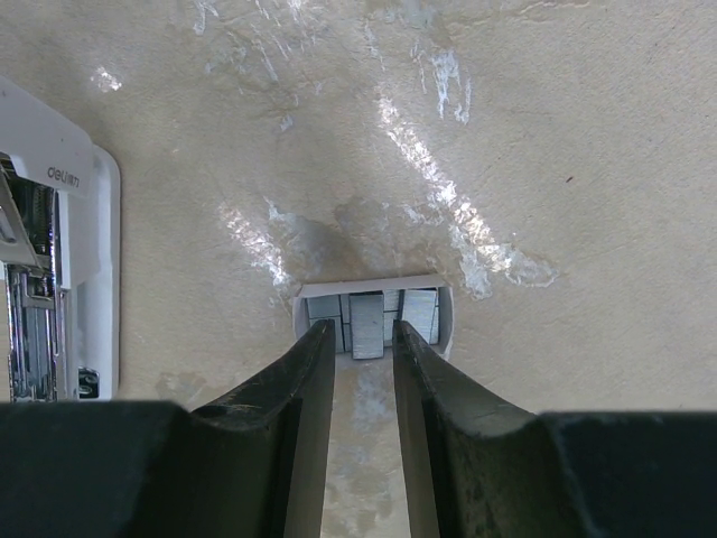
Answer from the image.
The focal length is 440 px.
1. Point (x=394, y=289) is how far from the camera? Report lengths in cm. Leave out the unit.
16.7
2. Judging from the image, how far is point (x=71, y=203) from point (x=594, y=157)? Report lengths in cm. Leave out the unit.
17.8
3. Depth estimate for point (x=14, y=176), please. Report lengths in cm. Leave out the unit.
11.6
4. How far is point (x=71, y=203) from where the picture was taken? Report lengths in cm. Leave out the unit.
13.1
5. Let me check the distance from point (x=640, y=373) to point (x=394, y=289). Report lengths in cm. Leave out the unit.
12.3
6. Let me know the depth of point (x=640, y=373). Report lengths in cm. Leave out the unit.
19.7
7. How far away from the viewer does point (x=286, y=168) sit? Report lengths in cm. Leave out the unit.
15.7
